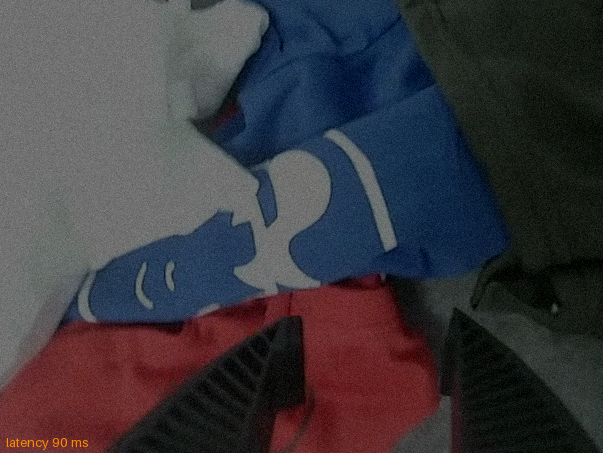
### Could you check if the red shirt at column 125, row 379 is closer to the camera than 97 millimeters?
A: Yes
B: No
B

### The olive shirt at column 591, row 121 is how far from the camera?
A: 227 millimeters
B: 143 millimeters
A

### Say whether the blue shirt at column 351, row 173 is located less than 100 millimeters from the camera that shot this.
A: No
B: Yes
A

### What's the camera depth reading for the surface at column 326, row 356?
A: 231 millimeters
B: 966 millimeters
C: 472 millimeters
A

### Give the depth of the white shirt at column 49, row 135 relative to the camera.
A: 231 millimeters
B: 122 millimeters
A

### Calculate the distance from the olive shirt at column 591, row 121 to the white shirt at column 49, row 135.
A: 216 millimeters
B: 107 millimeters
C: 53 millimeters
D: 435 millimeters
A

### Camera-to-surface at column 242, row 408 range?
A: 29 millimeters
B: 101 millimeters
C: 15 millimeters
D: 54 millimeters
B

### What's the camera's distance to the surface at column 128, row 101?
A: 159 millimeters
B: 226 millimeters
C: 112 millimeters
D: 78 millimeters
B

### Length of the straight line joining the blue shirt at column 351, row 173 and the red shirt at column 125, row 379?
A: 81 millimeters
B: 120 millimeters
B

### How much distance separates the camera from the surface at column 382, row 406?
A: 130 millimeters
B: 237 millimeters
B

